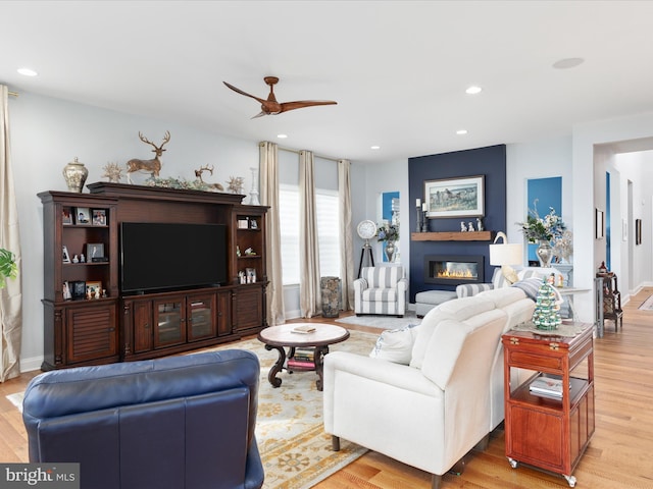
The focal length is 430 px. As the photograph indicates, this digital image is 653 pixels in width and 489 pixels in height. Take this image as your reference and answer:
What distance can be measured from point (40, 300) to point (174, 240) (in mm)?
1506

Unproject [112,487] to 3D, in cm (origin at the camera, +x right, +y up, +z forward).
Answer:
(-60, -69, 122)

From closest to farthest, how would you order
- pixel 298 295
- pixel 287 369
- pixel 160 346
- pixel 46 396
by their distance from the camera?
pixel 46 396 < pixel 287 369 < pixel 160 346 < pixel 298 295

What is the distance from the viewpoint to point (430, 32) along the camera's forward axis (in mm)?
3189

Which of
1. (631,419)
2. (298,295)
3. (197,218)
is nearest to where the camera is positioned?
(631,419)

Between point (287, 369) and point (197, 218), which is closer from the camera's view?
point (287, 369)

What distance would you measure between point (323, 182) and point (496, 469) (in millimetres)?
5977

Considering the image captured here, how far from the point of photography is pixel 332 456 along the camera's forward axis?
2.61 m

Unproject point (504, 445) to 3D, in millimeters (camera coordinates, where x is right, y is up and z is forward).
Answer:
(1123, -1271, 2725)

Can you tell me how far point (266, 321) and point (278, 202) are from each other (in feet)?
6.06

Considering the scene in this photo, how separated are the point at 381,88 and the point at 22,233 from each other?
3.90 m

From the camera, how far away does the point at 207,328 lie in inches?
213

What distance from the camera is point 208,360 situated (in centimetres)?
139

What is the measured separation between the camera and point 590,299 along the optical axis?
5.77 meters

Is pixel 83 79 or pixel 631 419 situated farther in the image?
pixel 83 79

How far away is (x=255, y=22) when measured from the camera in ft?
10.00

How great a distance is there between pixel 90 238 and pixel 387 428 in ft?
13.0

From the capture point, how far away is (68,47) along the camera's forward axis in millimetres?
3396

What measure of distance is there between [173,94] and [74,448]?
4025mm

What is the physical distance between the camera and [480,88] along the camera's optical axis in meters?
4.36

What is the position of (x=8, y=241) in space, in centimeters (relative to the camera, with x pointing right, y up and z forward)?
(-305, 2, 414)

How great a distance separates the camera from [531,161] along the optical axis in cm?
682
